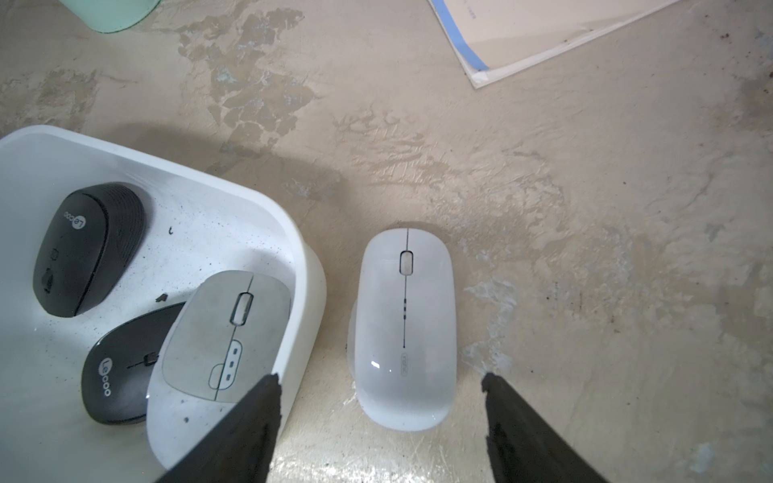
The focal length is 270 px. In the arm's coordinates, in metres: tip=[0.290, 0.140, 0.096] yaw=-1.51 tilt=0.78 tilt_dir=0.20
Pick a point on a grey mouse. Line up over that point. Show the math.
Grey mouse: pixel (226, 330)
Going straight down, the gripper lands at: (396, 373)
Gap right in the image: about -0.095 m
Gap up in the image: about 0.019 m
Image right, in the arm's axes = (cos(yaw), sin(yaw)) = (cos(-1.51), sin(-1.51)) = (0.061, -0.998)
Image up, in the arm's axes = (-sin(yaw), cos(yaw)) = (0.998, 0.061)
Move = gap right * image right + gap up * image up = -0.095 * (0.061, -0.998) + 0.019 * (0.998, 0.061) = (0.013, 0.096) m
Target = tip + move = (0.290, 0.140) + (0.013, 0.096) = (0.303, 0.236) m
Distance to move = sqrt(0.013^2 + 0.096^2) = 0.097 m
Lined up before moving (within 0.02 m)? 0.097 >= 0.02, so no
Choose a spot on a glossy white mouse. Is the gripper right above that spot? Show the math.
Glossy white mouse: pixel (404, 318)
Going straight down, the gripper lands at: (396, 373)
Gap right in the image: about 0.005 m
Gap up in the image: about 0.027 m
Image right, in the arm's axes = (cos(yaw), sin(yaw)) = (cos(-1.51), sin(-1.51)) = (0.061, -0.998)
Image up, in the arm's axes = (-sin(yaw), cos(yaw)) = (0.998, 0.061)
Move = gap right * image right + gap up * image up = 0.005 * (0.061, -0.998) + 0.027 * (0.998, 0.061) = (0.027, -0.003) m
Target = tip + move = (0.290, 0.140) + (0.027, -0.003) = (0.317, 0.137) m
Distance to move = sqrt(0.027^2 + (-0.003)^2) = 0.027 m
Lined up (within 0.02 m)? 0.027 >= 0.02, so no
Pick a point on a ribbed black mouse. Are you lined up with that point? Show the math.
Ribbed black mouse: pixel (87, 246)
Going straight down, the gripper lands at: (396, 373)
Gap right in the image: about -0.216 m
Gap up in the image: about 0.069 m
Image right, in the arm's axes = (cos(yaw), sin(yaw)) = (cos(-1.51), sin(-1.51)) = (0.061, -0.998)
Image up, in the arm's axes = (-sin(yaw), cos(yaw)) = (0.998, 0.061)
Move = gap right * image right + gap up * image up = -0.216 * (0.061, -0.998) + 0.069 * (0.998, 0.061) = (0.056, 0.220) m
Target = tip + move = (0.290, 0.140) + (0.056, 0.220) = (0.346, 0.360) m
Distance to move = sqrt(0.056^2 + 0.220^2) = 0.227 m
Lined up (within 0.02 m)? 0.227 >= 0.02, so no
